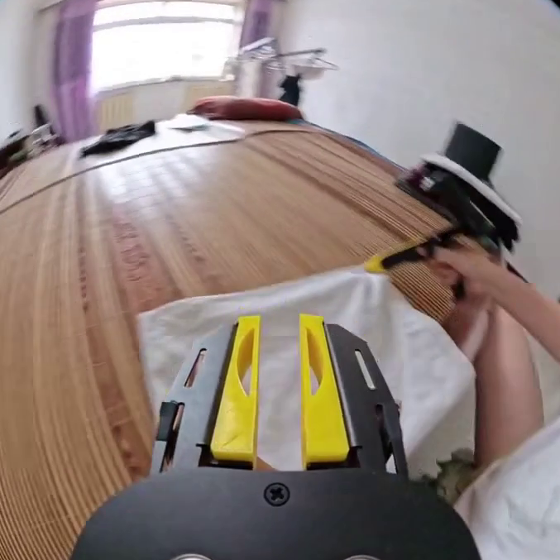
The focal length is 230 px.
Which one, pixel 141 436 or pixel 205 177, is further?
pixel 205 177

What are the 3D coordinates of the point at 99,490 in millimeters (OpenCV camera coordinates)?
(-215, 235, 147)

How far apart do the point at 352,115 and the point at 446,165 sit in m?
2.901

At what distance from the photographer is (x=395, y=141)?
8.529 feet

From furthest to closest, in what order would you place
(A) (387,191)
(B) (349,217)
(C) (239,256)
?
(A) (387,191)
(B) (349,217)
(C) (239,256)

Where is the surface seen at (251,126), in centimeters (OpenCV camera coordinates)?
(-16.4, -91.2, 124.3)

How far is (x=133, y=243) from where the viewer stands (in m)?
0.450

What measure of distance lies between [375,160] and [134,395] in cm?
144.4

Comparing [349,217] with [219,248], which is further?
[349,217]

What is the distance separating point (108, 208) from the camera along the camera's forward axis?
0.544 metres

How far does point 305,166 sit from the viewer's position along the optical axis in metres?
0.879

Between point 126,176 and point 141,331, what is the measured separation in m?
0.677

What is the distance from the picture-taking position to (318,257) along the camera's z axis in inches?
19.66

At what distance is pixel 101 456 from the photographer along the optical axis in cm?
17.8

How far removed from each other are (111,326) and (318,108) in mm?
4181

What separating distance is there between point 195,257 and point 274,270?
0.153 metres

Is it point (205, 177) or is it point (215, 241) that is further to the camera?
point (205, 177)

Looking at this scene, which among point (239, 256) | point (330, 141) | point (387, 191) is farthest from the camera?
point (330, 141)

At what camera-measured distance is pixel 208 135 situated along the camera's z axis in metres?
1.114

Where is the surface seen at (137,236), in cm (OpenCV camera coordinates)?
(-31.7, -10.8, 47.0)

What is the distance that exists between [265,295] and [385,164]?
120.9cm

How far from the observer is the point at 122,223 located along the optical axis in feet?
1.628

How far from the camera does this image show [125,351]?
285 mm
